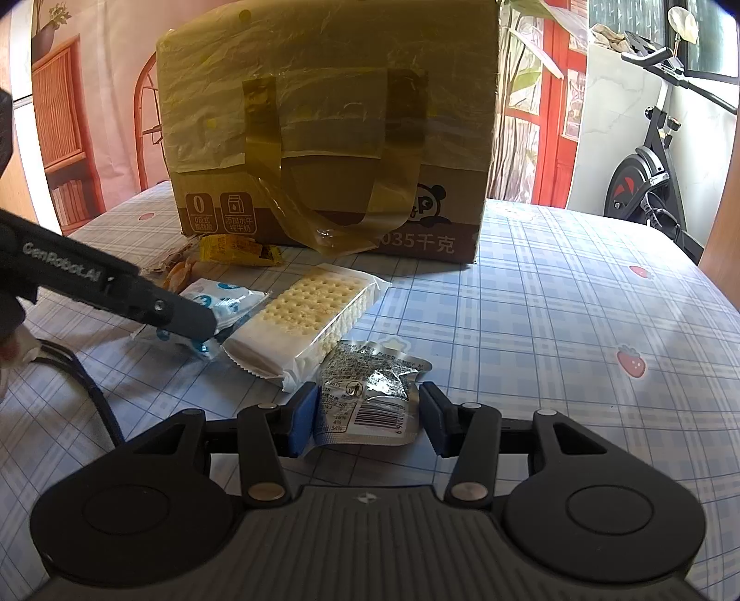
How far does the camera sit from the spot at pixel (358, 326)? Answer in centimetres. 21.3
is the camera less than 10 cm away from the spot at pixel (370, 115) No
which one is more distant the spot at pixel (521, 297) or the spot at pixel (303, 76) spot at pixel (521, 297)
